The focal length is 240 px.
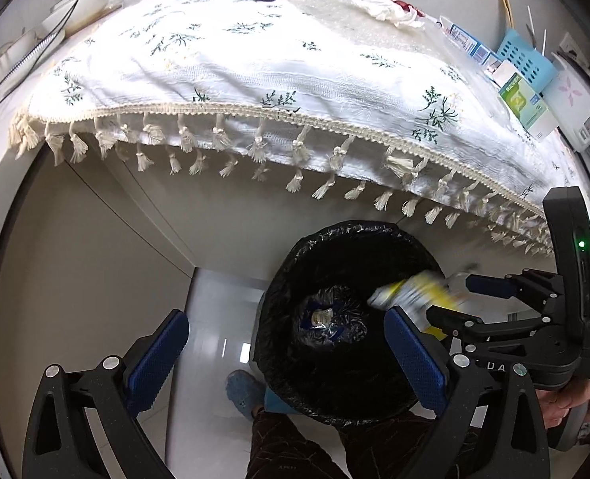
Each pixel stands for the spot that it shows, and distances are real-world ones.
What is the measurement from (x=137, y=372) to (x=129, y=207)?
40.5 centimetres

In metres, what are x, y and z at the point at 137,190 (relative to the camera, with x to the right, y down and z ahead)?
(-0.256, -0.083, 0.335)

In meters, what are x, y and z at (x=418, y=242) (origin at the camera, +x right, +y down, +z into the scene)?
(0.179, 0.004, 0.323)

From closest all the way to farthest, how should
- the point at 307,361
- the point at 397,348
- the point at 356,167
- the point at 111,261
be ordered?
1. the point at 397,348
2. the point at 356,167
3. the point at 111,261
4. the point at 307,361

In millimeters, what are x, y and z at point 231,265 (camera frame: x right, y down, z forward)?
(-190, 78, 718)

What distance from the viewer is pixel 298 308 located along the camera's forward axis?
1.667 feet

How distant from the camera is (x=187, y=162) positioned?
0.212 meters

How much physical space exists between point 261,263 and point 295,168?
0.455 meters

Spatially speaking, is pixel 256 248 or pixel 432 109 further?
pixel 256 248

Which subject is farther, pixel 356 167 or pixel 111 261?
pixel 111 261

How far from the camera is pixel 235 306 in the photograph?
2.828ft

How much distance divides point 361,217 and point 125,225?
391 mm

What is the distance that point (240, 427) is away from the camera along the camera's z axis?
705 mm

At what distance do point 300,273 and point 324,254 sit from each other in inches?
1.80

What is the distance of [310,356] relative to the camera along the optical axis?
17.85 inches

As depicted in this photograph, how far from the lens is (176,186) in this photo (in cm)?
31.0

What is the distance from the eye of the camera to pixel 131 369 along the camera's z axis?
58mm

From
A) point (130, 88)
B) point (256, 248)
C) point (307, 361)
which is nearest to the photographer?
point (130, 88)

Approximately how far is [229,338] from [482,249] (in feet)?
2.701

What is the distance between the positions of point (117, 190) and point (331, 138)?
350 millimetres

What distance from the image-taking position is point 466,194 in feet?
0.585

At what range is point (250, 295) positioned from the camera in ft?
2.898

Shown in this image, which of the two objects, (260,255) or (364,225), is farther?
(260,255)
